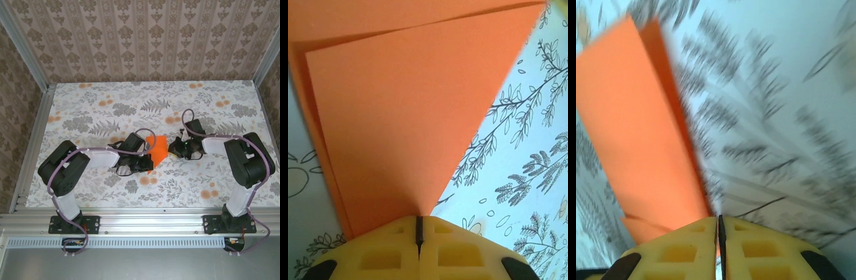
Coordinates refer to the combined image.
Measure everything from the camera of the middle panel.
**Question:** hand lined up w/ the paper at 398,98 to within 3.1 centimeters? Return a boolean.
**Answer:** False

